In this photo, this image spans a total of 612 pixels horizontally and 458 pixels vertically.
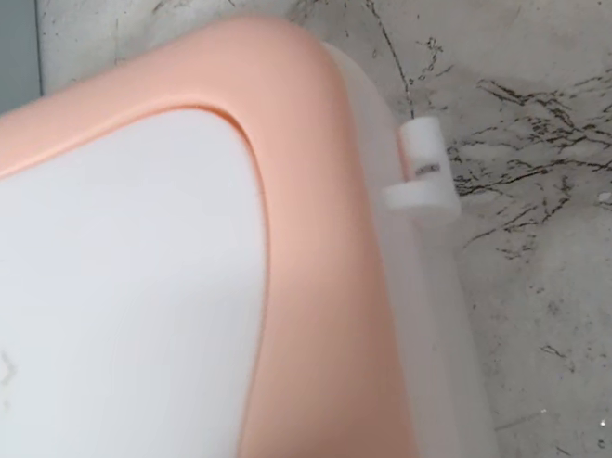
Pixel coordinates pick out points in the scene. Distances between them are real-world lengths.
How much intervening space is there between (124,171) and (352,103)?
0.139 ft

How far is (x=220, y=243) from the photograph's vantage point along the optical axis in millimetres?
103

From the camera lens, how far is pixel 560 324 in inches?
8.58

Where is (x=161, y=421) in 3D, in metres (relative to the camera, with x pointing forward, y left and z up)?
(0.100, 0.023, -0.029)

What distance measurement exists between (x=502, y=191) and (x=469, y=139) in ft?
0.078

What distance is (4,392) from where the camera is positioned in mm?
114

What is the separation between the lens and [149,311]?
106mm

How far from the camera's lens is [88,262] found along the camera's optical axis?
0.370 ft

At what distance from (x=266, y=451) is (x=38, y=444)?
4.5 centimetres

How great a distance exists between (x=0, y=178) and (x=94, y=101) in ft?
0.081

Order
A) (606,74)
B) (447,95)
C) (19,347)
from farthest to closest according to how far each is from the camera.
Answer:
(447,95) → (606,74) → (19,347)

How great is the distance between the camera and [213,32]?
0.376ft

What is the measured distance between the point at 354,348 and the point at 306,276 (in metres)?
0.013

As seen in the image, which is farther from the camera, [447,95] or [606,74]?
[447,95]

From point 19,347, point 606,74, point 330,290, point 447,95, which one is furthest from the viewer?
point 447,95

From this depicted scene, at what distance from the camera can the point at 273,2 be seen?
0.959ft

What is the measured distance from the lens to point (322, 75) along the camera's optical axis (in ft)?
0.351

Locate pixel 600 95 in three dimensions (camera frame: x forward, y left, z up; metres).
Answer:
(0.228, -0.109, 0.046)

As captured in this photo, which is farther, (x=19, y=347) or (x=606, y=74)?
(x=606, y=74)

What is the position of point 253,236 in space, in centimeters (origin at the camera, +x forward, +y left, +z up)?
(10.1, 0.8, -0.1)

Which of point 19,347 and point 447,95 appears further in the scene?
point 447,95

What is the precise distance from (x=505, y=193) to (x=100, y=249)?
0.549ft

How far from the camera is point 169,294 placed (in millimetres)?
105
